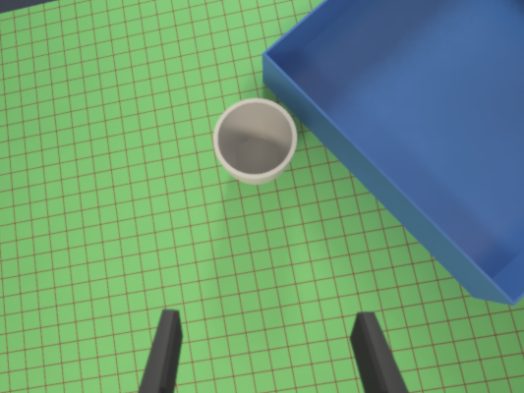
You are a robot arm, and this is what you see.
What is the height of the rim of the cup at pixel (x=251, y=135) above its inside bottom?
60 mm.
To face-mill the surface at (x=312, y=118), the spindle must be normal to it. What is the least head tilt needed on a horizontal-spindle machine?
0 deg.
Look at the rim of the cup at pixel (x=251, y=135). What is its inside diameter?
61 mm.
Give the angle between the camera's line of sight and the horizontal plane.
80 deg.
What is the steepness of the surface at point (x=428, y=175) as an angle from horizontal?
0 deg.
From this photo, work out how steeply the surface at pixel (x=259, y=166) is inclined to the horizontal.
0 deg.
